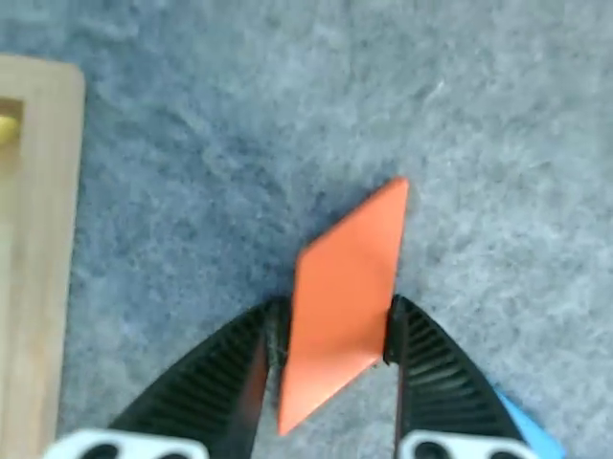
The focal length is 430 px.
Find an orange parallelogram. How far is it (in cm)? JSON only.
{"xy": [346, 272], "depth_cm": 10.9}
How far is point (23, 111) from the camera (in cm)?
10.0
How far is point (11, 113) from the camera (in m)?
0.101
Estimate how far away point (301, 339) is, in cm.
11.0
